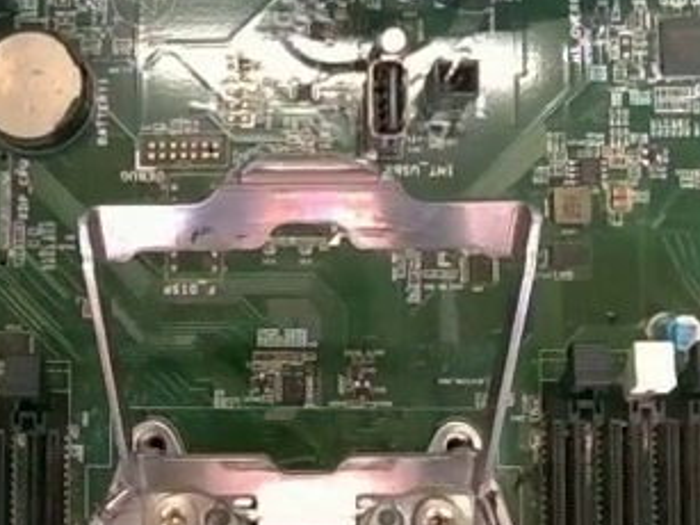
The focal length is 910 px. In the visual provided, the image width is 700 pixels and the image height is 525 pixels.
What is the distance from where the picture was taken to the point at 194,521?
0.156 m

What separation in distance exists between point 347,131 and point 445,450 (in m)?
0.062

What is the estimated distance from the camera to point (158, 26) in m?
0.172

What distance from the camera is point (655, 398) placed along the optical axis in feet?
0.536

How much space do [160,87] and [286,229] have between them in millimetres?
36

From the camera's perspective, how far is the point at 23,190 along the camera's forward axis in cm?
16.6

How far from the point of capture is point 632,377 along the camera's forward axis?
15.3 cm

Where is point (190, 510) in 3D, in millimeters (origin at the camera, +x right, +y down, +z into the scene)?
(-28, 44, 156)

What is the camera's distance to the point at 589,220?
0.562ft

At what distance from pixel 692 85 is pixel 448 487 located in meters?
0.087

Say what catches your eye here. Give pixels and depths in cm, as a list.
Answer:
- cpu cover (311,211): 16.8 cm
- coin battery (30,85): 16.3 cm

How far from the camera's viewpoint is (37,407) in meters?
0.157

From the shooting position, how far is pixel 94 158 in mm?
168

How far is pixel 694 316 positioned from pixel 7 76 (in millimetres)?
134

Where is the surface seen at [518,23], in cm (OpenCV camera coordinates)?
(3.1, -4.4, 17.7)
